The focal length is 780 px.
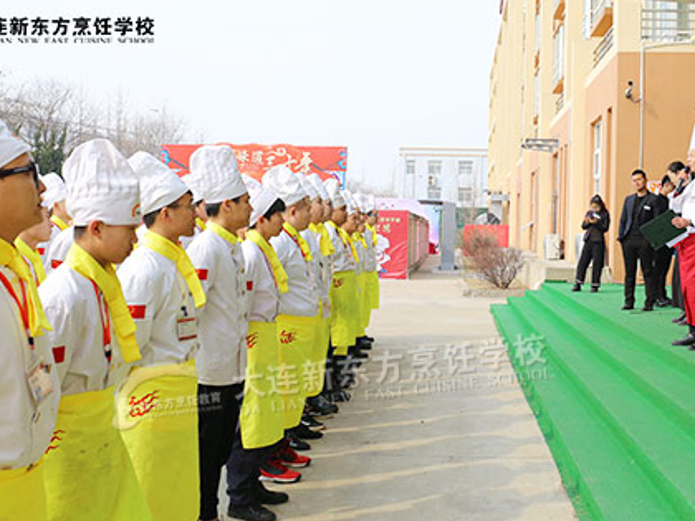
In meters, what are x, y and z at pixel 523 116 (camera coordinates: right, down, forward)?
(8.27, -6.75, 36.23)

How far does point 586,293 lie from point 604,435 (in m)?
6.76

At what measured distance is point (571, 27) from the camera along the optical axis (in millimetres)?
21759

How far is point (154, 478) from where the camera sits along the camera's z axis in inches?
130

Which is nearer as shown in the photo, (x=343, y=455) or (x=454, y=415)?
(x=343, y=455)

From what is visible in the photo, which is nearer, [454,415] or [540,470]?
[540,470]

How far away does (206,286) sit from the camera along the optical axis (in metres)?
4.10

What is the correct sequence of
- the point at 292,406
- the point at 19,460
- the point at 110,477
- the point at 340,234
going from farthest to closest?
the point at 340,234 > the point at 292,406 > the point at 110,477 > the point at 19,460

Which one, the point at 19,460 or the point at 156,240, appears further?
the point at 156,240

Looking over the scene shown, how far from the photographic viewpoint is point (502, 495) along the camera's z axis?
5.16m

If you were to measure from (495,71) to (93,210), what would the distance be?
62012mm

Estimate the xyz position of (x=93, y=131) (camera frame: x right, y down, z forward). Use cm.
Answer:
(-1153, -586, 3578)

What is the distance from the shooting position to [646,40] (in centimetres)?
1482

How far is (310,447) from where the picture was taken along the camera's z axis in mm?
6322

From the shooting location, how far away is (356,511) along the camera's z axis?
487 cm

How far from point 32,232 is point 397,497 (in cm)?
286

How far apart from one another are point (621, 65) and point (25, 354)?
14.6 metres

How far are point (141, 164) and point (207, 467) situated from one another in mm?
1618

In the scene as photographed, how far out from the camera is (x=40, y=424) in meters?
2.14

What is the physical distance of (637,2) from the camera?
1444 cm

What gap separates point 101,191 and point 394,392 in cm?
605

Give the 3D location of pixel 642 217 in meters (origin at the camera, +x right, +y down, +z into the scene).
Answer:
(3.75, -0.55, 9.73)

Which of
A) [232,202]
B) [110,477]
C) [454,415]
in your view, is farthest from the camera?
[454,415]
